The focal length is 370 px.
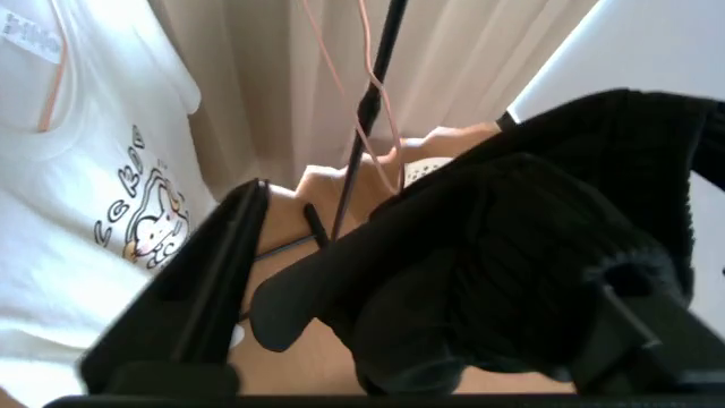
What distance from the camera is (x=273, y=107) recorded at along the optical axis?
91.6 cm

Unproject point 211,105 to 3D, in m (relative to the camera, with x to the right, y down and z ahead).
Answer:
(-0.325, -0.214, 0.787)

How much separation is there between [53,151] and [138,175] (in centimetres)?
14.3

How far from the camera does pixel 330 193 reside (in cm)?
140.7

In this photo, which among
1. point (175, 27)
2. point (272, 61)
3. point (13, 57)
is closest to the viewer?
point (13, 57)

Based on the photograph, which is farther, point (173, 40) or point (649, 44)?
point (649, 44)

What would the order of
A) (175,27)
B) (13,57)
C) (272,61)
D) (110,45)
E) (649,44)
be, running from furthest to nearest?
(649,44)
(272,61)
(175,27)
(110,45)
(13,57)

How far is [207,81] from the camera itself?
0.727 m

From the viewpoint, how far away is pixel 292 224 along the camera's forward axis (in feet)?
4.348

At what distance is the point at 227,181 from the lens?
3.457 ft

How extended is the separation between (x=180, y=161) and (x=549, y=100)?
1.286m

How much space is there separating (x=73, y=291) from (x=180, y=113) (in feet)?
1.253

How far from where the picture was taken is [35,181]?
11.72 inches

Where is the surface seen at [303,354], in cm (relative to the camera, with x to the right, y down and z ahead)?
(-18.4, 47.6, 115.4)

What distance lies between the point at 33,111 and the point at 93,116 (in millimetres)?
74

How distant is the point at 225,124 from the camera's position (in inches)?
34.08

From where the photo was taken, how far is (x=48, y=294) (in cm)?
29.4

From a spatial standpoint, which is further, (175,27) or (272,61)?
(272,61)

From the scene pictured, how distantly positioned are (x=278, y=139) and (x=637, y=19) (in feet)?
3.576

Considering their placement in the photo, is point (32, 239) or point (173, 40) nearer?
point (32, 239)

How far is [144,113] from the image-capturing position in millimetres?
503

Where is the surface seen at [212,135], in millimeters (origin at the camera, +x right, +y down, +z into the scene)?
(-352, -164, 862)

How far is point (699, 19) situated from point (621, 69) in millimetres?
200
